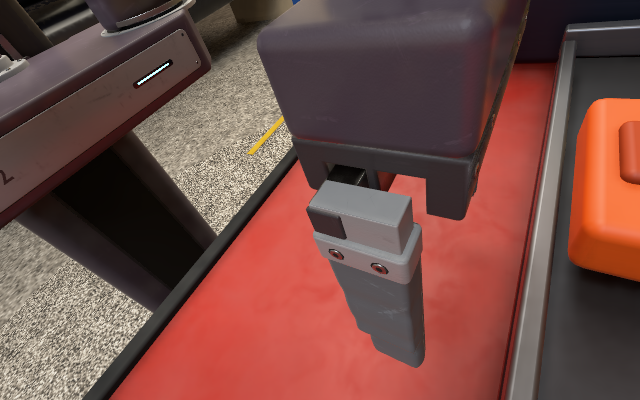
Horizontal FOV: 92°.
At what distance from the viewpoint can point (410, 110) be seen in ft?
0.199

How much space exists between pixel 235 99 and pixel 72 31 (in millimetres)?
1115

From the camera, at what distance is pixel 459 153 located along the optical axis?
6.3 centimetres

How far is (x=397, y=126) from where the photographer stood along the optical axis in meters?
0.065

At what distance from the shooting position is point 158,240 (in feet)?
2.395

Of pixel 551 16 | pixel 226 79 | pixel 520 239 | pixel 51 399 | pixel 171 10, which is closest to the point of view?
pixel 520 239

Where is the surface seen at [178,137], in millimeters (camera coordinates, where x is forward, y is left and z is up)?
(2444, 1110, 490)

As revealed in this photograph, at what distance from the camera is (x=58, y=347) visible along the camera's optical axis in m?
1.362

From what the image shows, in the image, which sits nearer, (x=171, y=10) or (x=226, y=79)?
(x=171, y=10)

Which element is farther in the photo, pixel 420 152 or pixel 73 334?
pixel 73 334

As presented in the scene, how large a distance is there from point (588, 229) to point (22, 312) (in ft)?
7.299

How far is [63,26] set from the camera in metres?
1.990

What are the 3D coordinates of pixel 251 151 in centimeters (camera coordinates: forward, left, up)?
(202.0, 44.4, 31.4)

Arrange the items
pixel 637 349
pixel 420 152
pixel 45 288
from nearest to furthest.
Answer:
pixel 420 152 → pixel 637 349 → pixel 45 288

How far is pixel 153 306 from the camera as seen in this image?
2.503ft

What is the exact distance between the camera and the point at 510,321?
19.4 centimetres

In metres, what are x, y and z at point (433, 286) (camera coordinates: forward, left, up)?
(0.239, -0.087, -0.066)

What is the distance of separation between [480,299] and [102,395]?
29.4cm

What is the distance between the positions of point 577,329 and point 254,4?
475.7 centimetres

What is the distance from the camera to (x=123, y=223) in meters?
0.654

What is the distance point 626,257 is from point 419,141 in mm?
158

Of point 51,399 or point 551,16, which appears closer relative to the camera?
point 551,16

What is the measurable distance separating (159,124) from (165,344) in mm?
2858
